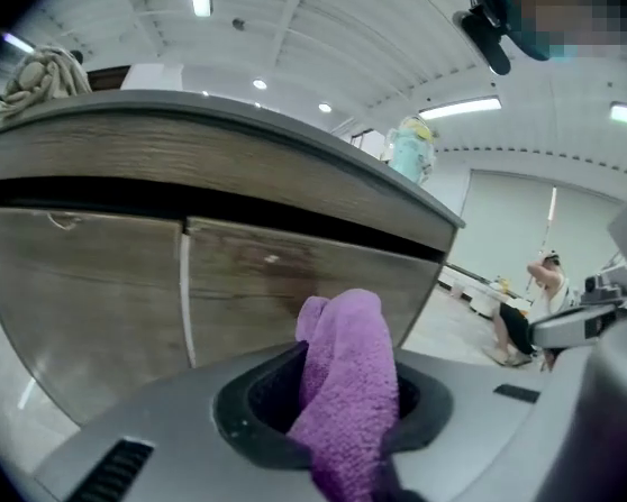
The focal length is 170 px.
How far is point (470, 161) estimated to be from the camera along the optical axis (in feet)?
8.047

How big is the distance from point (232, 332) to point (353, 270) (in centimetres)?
15.2

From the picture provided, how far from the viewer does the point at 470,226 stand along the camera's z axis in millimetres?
2587

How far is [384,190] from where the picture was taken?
0.167 metres

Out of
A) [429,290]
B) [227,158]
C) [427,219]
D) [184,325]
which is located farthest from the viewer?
[429,290]

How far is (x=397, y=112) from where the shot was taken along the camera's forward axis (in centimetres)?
233.1

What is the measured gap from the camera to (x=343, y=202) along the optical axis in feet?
0.510

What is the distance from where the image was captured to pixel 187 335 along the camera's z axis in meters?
0.141

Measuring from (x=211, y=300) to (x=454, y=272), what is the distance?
3.859 m

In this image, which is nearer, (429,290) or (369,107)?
(429,290)

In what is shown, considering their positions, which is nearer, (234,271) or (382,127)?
(234,271)

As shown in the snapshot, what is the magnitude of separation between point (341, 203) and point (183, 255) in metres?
0.144

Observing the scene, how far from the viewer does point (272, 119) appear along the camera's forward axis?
4.21 inches

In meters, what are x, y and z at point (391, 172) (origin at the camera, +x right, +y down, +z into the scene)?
(0.079, -0.082, 0.157)

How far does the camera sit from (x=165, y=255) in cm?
11.6

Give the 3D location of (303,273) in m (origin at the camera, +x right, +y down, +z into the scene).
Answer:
(-0.010, 0.023, 0.170)

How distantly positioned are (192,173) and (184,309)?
4.67 inches

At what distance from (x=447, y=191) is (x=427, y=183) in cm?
55.4

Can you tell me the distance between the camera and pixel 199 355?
0.501ft

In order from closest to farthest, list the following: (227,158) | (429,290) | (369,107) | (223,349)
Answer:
(227,158)
(223,349)
(429,290)
(369,107)

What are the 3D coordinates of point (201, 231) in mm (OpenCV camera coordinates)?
(-89, -16, 123)

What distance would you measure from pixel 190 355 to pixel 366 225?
0.243 meters

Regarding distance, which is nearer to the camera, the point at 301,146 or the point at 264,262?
the point at 301,146
